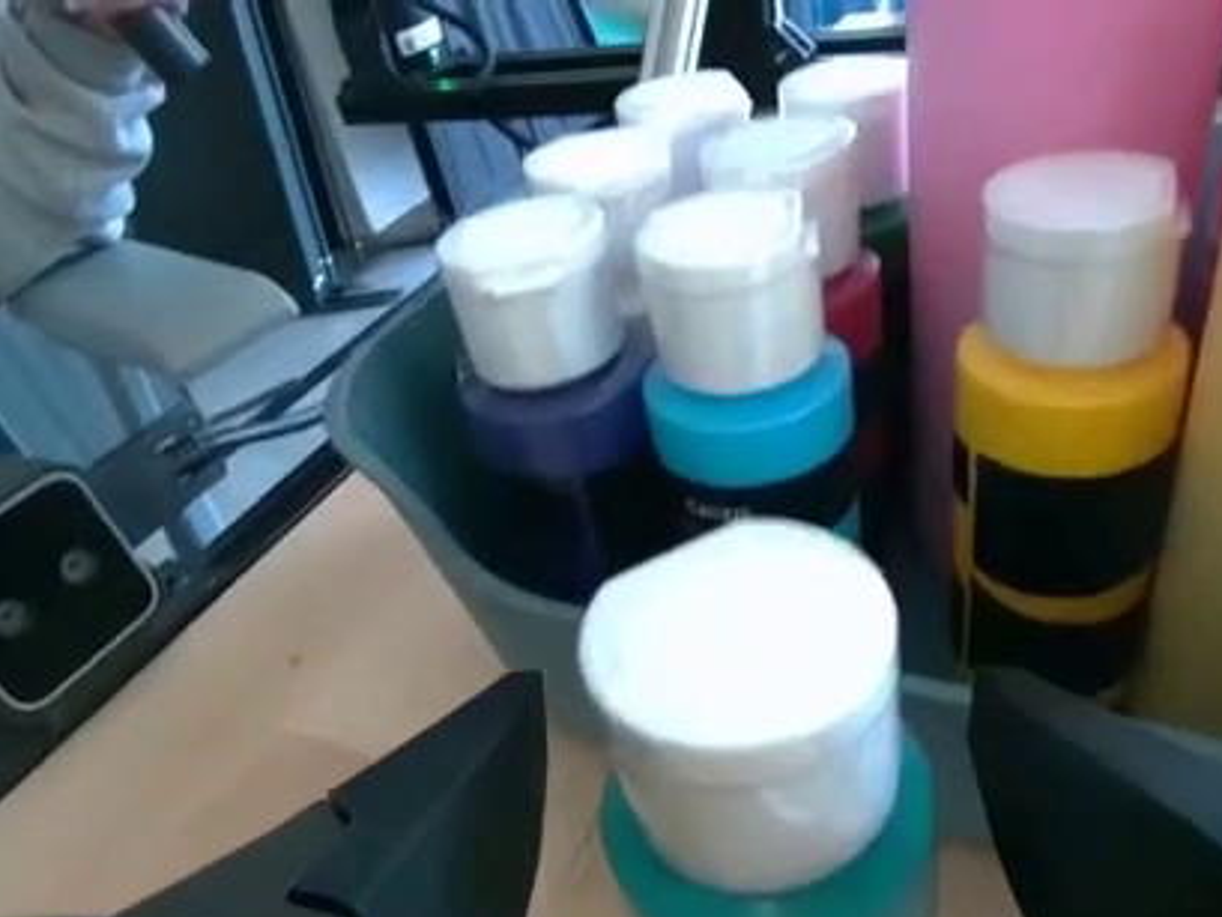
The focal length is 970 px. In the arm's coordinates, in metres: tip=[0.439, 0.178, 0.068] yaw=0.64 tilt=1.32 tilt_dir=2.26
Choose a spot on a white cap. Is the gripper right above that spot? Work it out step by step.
White cap: at (742, 631)
Spot straight below the gripper: (778, 703)
Gap right in the picture ≈ -0.001 m
Gap up in the picture ≈ -0.012 m (as if seen from straight overhead; perspective puts the point's pixel above the landing spot)
Picture right, in the arm's axes = (cos(yaw), sin(yaw)) = (cos(0.64), sin(0.64)) = (0.802, 0.597)
Picture up, in the arm's axes = (-sin(yaw), cos(yaw)) = (-0.597, 0.802)
Move = gap right * picture right + gap up * picture up = -0.001 * (0.802, 0.597) + (-0.012) * (-0.597, 0.802) = (0.006, -0.010) m
Target = tip + move = (0.439, 0.178) + (0.006, -0.010) = (0.445, 0.168) m
Distance to move = sqrt(0.006^2 + (-0.010)^2) = 0.012 m
Lined up (within 0.02 m)? 0.012 < 0.02, so yes
